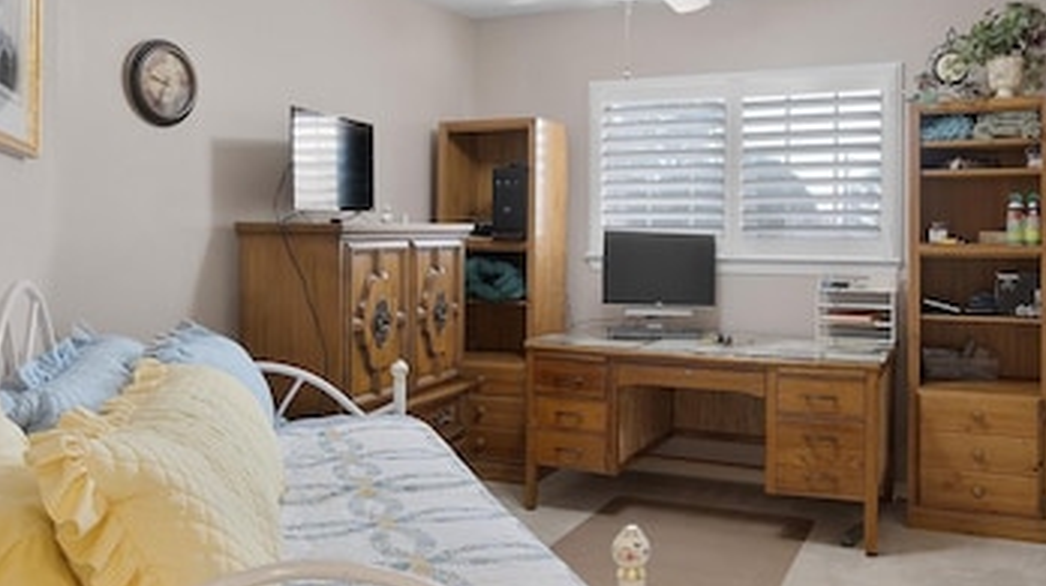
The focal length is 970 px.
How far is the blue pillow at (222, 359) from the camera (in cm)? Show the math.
Edges: (147, 347), (278, 418)
Real span ≈ 41.7 cm
Span in pixels = sqrt((278 - 147)^2 + (418 - 347)^2) = 149 px
Distance from the camera = focal length * real span / span in pixels = 970 * 41.7 / 149 = 271.5 cm
